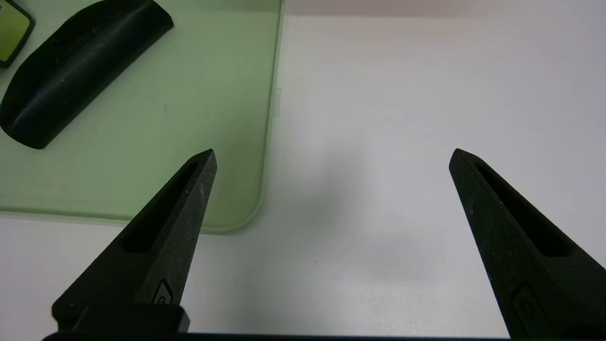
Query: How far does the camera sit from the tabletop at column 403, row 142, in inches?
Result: roughly 11 inches
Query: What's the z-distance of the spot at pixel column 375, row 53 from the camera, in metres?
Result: roughly 0.30 metres
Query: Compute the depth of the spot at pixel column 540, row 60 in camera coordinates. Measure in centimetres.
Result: roughly 29 centimetres
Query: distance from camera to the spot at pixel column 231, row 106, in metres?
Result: roughly 0.30 metres
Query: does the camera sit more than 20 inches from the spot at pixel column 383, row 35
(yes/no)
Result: no
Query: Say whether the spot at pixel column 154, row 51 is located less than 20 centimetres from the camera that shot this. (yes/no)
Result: no
